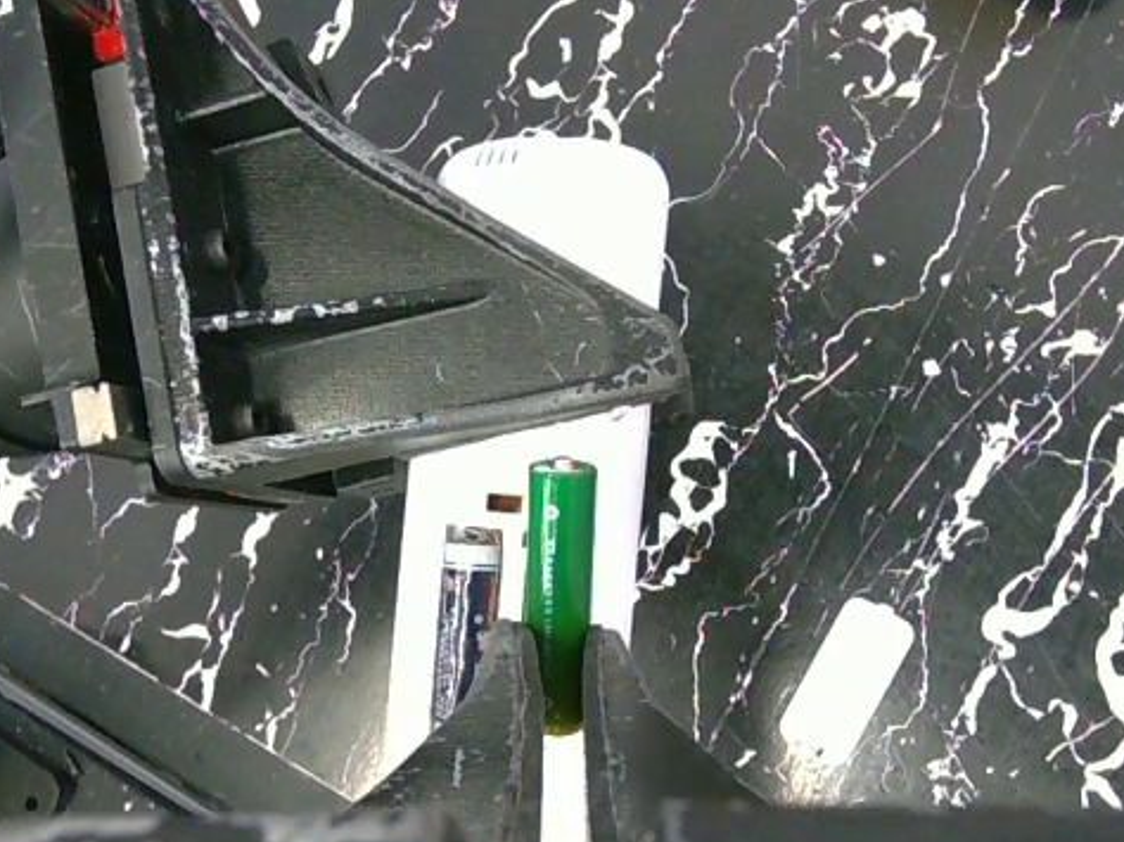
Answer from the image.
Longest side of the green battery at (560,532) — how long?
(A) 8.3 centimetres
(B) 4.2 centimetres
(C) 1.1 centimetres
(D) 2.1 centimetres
(B)
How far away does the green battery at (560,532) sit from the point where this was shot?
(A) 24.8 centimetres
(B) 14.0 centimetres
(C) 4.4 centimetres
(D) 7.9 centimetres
(B)
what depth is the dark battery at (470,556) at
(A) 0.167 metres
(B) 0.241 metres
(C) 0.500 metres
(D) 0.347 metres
(A)
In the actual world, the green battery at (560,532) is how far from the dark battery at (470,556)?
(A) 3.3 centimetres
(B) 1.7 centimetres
(A)
